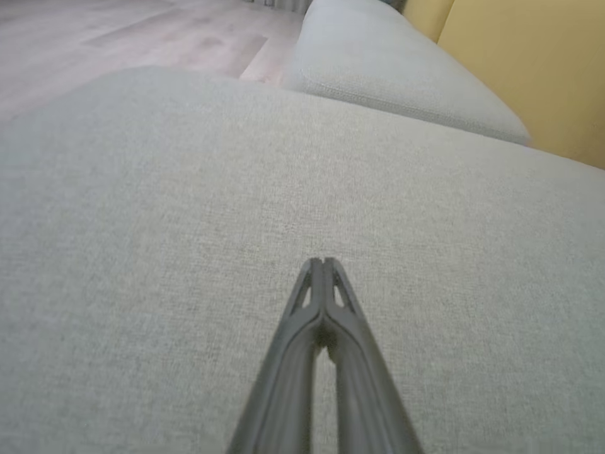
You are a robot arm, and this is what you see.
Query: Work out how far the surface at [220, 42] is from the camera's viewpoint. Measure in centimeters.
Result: Estimated at 185.4 cm.
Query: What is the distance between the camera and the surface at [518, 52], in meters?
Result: Maybe 0.812 m.
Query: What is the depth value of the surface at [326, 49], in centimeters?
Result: Roughly 72.0 cm.
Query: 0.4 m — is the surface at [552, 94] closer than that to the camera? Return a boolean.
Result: false
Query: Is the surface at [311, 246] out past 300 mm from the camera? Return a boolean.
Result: false
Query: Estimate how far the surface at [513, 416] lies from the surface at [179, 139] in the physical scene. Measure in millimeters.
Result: 308 mm or so.
